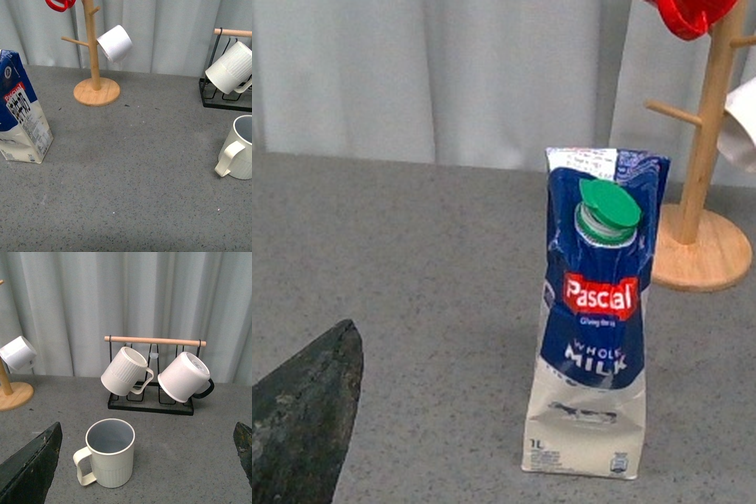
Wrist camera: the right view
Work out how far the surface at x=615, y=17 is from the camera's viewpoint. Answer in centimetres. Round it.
62 centimetres
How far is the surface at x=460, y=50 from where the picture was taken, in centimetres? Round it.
66 centimetres
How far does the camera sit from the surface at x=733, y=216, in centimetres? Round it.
65 centimetres
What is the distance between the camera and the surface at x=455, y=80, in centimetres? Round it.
68 centimetres
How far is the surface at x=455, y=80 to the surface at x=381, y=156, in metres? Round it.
0.13 metres
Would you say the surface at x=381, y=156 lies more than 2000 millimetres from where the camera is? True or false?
false
